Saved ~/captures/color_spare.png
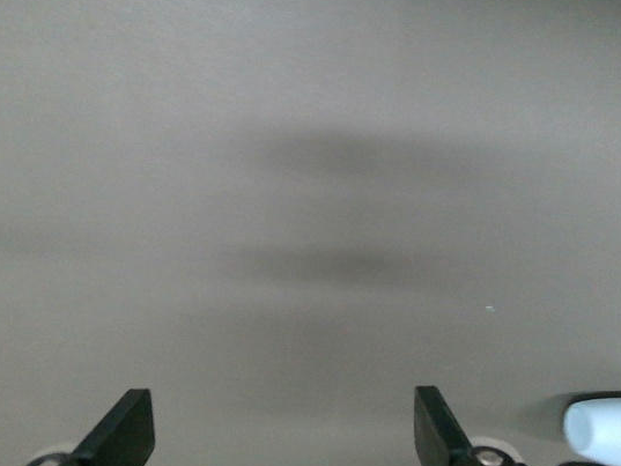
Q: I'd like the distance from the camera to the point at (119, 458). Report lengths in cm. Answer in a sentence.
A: From the viewpoint of this photo, the point at (119, 458) is 12.4 cm away.
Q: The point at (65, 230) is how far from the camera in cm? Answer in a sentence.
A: As far as I can tell, the point at (65, 230) is 37.7 cm from the camera.
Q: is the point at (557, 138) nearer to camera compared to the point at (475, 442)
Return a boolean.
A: true
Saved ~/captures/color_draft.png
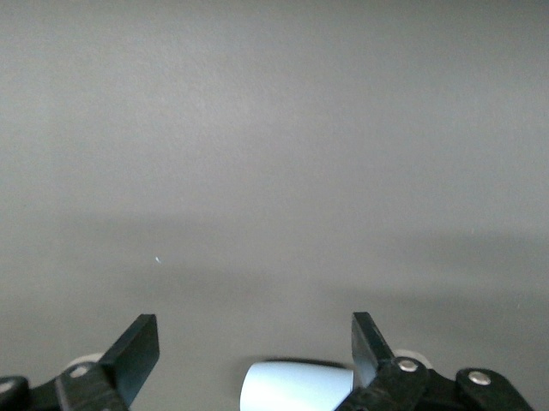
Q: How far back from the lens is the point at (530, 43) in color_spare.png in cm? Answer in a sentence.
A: The distance from the camera to the point at (530, 43) in color_spare.png is 34.9 cm.
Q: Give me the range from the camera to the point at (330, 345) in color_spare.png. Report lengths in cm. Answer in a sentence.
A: The point at (330, 345) in color_spare.png has a depth from the camera of 43.8 cm.
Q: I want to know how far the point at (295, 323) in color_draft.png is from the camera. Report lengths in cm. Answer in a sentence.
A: From the lens, the point at (295, 323) in color_draft.png is about 36.6 cm away.
